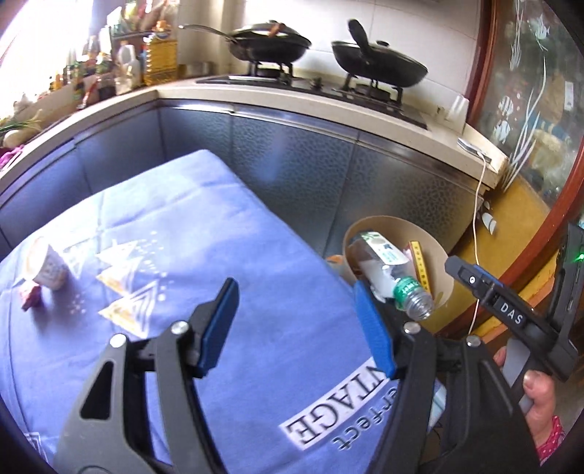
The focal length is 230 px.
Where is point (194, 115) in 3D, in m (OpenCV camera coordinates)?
(-0.342, -0.394, 0.635)

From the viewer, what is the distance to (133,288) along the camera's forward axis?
0.666ft

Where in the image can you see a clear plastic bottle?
(387, 271)

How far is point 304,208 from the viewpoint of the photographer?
2.260 ft

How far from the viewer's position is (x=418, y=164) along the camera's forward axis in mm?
462

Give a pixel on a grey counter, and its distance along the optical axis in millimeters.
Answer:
[329,106], 460 millimeters

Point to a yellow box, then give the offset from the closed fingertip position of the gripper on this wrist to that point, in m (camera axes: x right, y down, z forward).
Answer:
[419, 263], offset (0.228, 0.024, 0.238)

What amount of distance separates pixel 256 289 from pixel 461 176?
20.35 inches

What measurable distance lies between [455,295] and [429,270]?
0.193 meters

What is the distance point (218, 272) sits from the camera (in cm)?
23.6

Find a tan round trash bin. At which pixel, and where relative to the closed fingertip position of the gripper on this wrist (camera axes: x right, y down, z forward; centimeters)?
[434,242], offset (27.3, -1.4, 25.5)

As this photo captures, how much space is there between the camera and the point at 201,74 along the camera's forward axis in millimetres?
847

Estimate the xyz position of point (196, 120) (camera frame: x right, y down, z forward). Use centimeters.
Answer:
(-33.8, -37.7, 64.6)

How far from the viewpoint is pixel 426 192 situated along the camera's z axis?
0.493 m

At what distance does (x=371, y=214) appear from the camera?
604mm

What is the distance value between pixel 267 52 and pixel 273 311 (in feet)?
2.519

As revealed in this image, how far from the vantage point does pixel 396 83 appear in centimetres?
52.1

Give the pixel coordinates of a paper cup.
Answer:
(47, 264)

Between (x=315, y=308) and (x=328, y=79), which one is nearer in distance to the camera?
(x=315, y=308)

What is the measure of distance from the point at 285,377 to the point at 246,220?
19.8cm

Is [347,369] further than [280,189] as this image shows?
No

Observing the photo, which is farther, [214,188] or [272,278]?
[214,188]

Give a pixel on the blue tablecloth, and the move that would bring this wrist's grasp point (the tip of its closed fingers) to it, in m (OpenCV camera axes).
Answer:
(175, 234), offset (-0.156, -0.031, 0.134)
